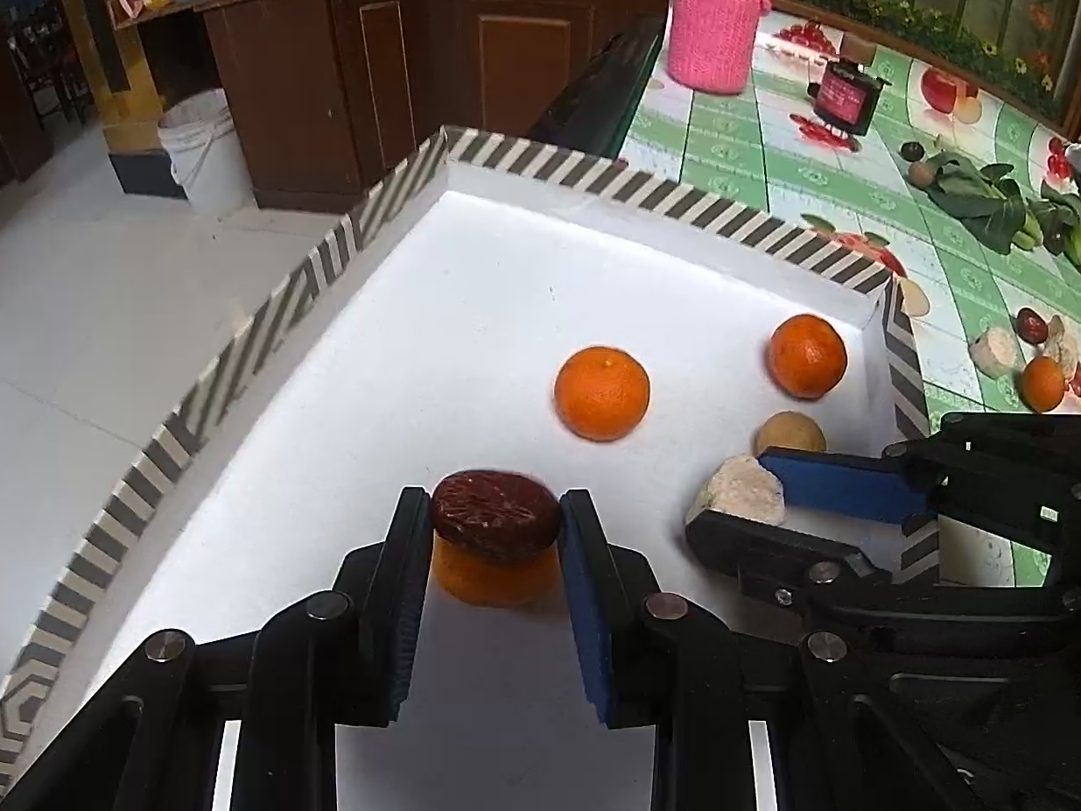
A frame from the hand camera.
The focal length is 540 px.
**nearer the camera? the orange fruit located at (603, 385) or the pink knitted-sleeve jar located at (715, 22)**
the orange fruit

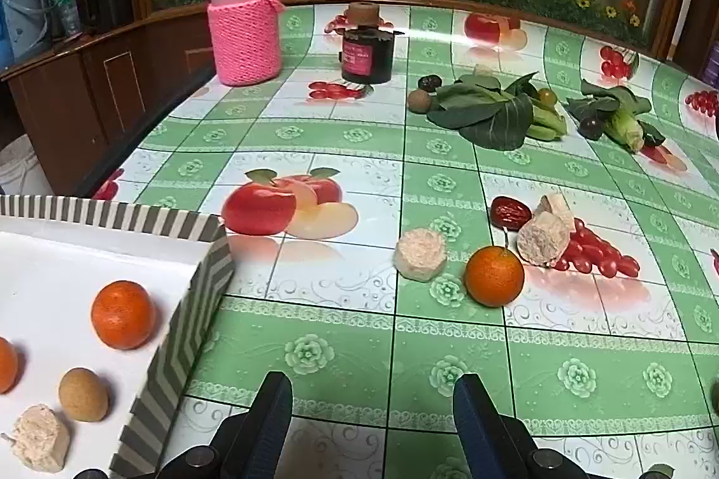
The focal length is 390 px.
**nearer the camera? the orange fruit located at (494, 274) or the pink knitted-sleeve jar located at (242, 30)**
the orange fruit

